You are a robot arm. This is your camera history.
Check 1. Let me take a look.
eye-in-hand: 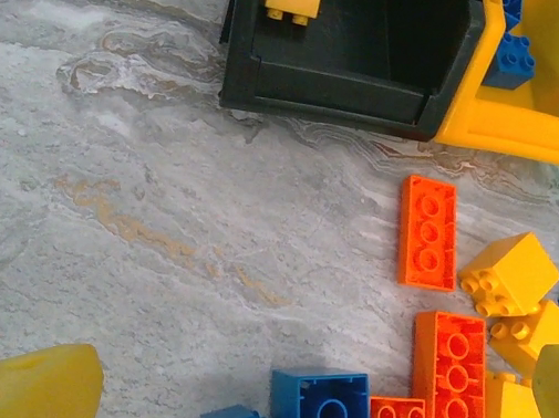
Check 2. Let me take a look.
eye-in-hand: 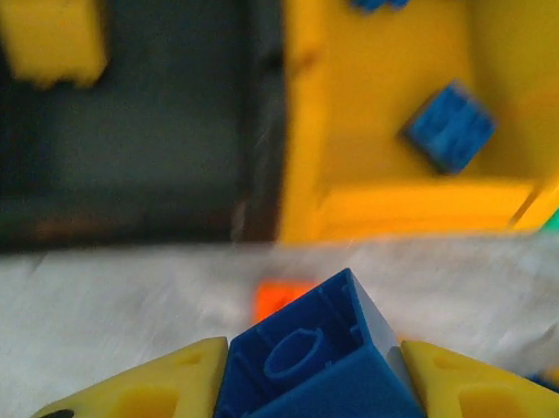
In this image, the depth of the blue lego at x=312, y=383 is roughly two inches.
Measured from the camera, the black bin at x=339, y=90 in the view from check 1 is nine inches away.
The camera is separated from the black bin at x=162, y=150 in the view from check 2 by eight inches.
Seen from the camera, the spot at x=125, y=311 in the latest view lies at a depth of eight inches.
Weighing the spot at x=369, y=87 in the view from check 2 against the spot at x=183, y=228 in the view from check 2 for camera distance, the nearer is the spot at x=183, y=228 in the view from check 2.
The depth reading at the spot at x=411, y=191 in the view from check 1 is ten inches.
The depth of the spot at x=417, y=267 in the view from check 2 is eight inches.
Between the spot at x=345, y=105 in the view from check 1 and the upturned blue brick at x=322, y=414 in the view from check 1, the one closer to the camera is the upturned blue brick at x=322, y=414 in the view from check 1.
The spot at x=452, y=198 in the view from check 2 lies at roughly seven inches from the camera.
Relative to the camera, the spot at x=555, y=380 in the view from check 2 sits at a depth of eight inches.
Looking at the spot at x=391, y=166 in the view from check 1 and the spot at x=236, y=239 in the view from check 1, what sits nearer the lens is the spot at x=236, y=239 in the view from check 1.
